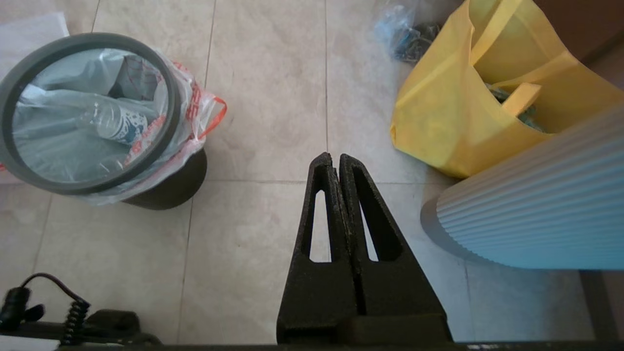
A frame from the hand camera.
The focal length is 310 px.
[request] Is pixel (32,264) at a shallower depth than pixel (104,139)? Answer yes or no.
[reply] no
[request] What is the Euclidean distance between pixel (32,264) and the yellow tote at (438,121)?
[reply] 34.2 in
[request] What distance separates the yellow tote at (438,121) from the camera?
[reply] 24.3 in
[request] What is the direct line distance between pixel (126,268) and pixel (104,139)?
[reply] 10.7 in
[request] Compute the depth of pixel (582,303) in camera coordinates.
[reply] 26.6 in
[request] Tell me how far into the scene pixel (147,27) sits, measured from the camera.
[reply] 31.8 in
